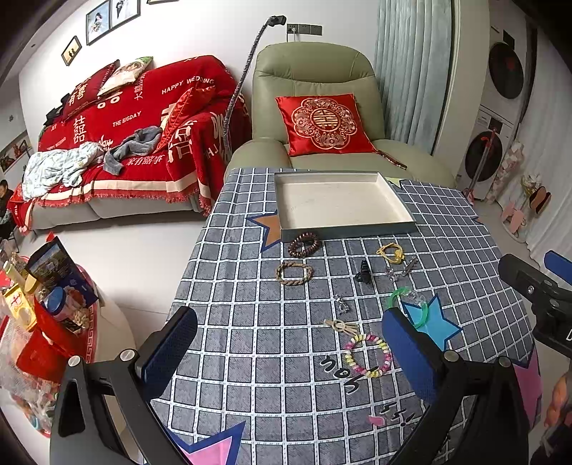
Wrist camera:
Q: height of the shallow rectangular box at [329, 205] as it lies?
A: 1.4 inches
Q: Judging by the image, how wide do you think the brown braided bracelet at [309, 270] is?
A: 2.4 inches
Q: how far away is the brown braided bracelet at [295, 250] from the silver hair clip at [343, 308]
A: 5.5 inches
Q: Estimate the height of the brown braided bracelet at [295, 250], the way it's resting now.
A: 1.0 inches
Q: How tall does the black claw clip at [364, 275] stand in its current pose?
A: 0.9 inches
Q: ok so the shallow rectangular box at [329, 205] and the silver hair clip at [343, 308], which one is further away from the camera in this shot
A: the shallow rectangular box
